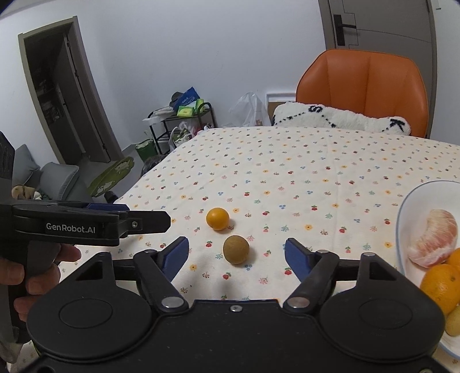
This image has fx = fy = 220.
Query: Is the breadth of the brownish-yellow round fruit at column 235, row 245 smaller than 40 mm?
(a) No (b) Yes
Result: (b)
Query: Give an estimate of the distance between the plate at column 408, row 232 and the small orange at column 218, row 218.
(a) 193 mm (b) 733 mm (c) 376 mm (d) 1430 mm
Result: (a)
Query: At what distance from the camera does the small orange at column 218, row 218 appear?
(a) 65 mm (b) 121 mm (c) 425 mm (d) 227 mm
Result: (d)
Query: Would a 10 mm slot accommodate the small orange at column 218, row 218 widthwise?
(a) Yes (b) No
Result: (b)
